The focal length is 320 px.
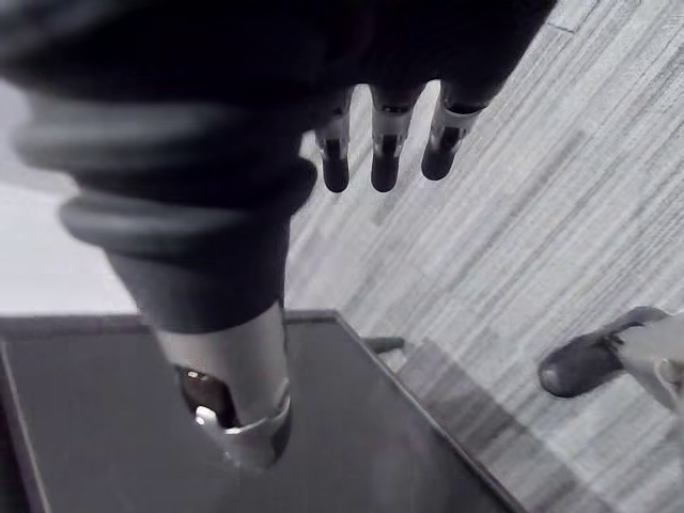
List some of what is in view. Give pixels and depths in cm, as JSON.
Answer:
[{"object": "floor", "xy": [535, 213], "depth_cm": 56.7}]

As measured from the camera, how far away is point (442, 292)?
64.1cm

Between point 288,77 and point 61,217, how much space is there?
0.165 feet

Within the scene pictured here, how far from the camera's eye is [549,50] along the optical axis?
0.58 metres

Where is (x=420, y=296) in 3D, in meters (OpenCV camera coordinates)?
(0.182, 0.060, 0.668)

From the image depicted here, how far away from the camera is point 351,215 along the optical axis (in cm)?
79.3

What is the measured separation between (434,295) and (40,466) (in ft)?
2.00

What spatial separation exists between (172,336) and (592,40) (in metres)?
0.79

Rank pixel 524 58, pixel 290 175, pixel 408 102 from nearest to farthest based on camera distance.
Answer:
pixel 290 175 < pixel 408 102 < pixel 524 58

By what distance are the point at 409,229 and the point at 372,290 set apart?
16.0cm

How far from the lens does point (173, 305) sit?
0.207 ft

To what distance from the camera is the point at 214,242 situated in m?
0.06

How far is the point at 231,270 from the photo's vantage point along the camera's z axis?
0.202ft

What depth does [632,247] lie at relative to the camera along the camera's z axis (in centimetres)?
48.9

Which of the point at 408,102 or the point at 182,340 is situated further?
the point at 408,102

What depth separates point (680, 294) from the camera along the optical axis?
0.46 metres

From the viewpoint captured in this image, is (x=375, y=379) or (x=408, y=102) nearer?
(x=408, y=102)

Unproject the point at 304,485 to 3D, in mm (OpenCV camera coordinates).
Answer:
(-20, 150, 220)
